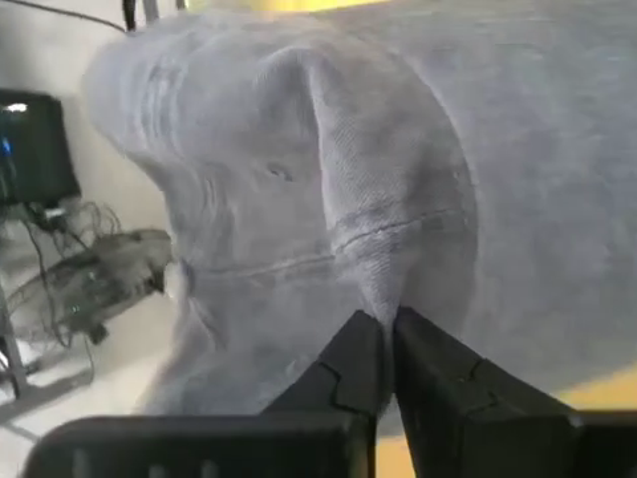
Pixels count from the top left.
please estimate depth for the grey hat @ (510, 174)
129 millimeters
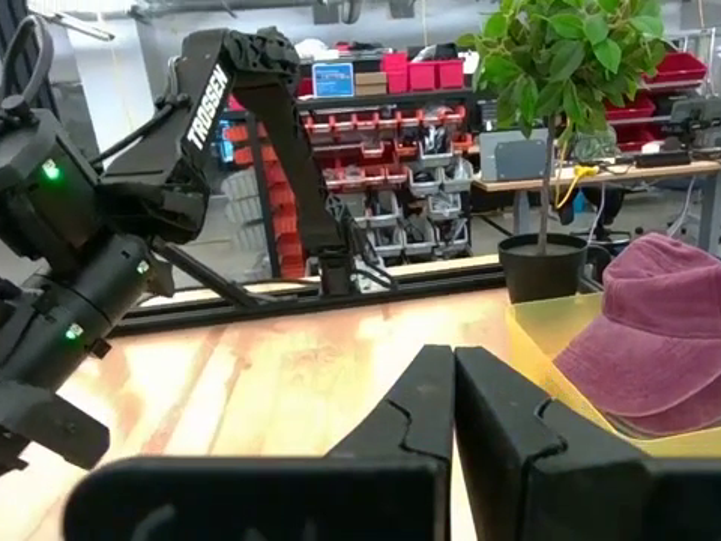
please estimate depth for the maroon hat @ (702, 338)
346 millimeters
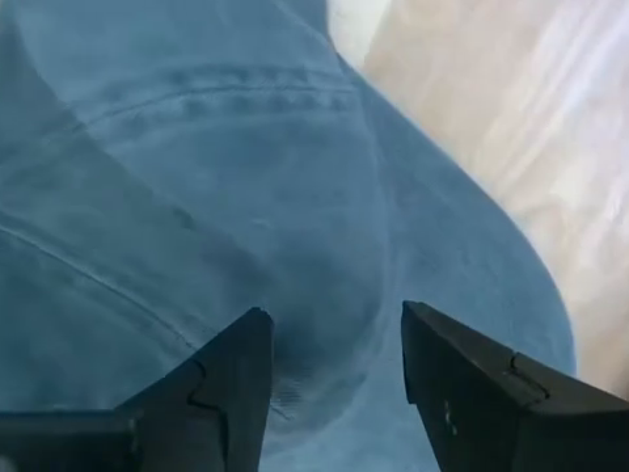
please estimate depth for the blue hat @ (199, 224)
132 millimeters
